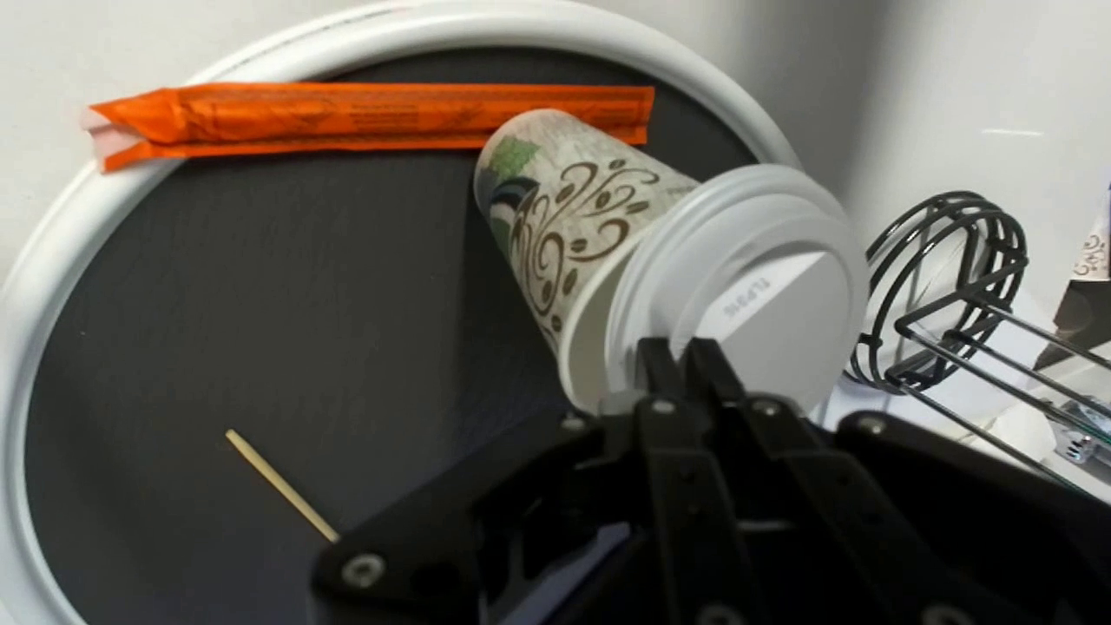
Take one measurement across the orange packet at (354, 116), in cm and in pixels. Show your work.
True size ≈ 21.2 cm
Edge pixels: (88, 130), (651, 102)
Size in pixels = √((651 − 88)² + (130 − 102)²) = 564 px
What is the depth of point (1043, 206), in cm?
49.7
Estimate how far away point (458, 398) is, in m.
0.334
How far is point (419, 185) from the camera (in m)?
0.272
